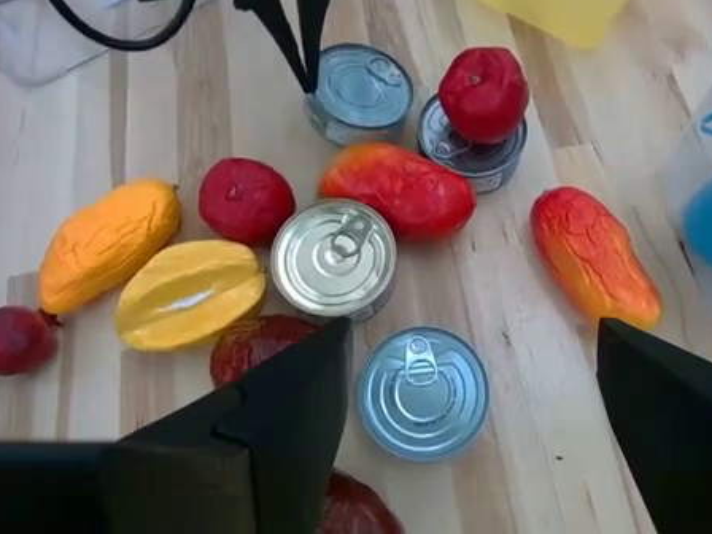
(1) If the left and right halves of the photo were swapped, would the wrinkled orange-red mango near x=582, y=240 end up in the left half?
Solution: Yes.
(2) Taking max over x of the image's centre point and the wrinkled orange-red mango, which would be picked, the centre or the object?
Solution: The object.
